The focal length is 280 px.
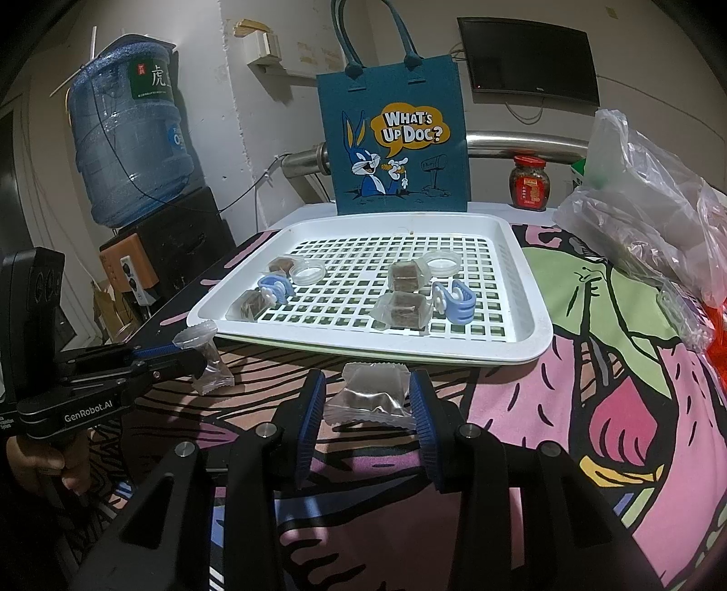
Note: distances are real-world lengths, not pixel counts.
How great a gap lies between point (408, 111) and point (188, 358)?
0.482 meters

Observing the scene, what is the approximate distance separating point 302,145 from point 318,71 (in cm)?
31.3

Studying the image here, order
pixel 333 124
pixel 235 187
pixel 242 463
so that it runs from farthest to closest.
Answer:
pixel 235 187, pixel 333 124, pixel 242 463

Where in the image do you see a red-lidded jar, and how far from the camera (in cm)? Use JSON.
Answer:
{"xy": [529, 181], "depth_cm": 40.9}

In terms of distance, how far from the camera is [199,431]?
0.169m

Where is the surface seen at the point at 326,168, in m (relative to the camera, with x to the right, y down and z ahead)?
(-0.088, -0.311, 0.579)

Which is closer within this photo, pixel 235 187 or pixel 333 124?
pixel 333 124

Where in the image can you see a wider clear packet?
[370,393]

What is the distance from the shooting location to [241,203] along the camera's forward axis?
22.20 inches

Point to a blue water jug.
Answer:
(127, 136)

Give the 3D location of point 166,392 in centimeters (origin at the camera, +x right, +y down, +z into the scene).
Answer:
(-18.6, 8.1, 20.4)

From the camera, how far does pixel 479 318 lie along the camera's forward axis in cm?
20.9

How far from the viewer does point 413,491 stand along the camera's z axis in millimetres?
123

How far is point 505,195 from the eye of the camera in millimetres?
1366

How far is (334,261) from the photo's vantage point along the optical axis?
0.332m

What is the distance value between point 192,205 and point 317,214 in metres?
0.275

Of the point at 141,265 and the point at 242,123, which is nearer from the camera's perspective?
the point at 141,265

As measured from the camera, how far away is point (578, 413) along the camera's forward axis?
5.19 inches

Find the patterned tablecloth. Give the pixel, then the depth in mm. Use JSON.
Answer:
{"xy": [567, 409], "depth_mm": 137}

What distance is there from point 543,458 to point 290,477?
0.242 ft

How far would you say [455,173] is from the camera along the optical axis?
0.424 meters
